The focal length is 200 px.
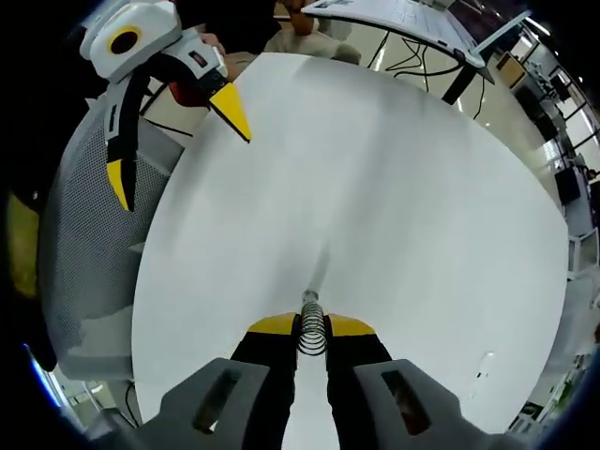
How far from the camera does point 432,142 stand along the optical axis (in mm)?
247

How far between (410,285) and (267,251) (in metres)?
0.172

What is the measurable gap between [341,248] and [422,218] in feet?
0.375

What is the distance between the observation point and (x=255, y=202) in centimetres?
22.7

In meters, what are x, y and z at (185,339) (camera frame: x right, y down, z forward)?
(-0.161, 0.145, 0.192)

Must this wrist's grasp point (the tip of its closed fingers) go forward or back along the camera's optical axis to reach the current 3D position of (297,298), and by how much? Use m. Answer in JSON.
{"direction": "forward", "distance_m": 0.081}

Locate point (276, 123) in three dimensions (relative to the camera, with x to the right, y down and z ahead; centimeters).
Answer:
(-4.5, -14.9, 25.0)

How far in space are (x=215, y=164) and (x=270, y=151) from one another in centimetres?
7.8

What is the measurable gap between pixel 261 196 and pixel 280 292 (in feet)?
0.372

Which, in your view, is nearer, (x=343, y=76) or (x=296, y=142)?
(x=296, y=142)

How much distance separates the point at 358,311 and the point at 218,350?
175 mm

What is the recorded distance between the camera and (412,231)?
0.725ft

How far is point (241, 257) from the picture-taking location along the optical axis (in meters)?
0.215

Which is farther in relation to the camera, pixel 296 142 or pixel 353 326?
pixel 296 142

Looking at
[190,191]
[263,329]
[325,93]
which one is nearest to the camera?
[263,329]

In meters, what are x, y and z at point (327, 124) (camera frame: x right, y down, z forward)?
(0.027, -0.146, 0.249)

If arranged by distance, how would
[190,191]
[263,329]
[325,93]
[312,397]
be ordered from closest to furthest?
[263,329] < [312,397] < [190,191] < [325,93]

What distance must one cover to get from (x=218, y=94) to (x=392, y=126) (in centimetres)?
24.5

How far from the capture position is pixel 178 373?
0.591ft

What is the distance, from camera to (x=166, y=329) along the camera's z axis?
19.4 cm

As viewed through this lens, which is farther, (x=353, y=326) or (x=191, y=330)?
(x=191, y=330)

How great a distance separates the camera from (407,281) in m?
0.209

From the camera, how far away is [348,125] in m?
0.249

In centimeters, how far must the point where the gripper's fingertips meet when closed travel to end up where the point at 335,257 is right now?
9.8

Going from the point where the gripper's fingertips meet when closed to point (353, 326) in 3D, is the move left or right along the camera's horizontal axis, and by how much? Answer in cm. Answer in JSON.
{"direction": "right", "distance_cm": 1.9}

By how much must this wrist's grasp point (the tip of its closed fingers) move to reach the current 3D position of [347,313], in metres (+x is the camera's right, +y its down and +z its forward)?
(0.039, 0.032, 0.077)

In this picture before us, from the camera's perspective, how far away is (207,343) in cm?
19.3
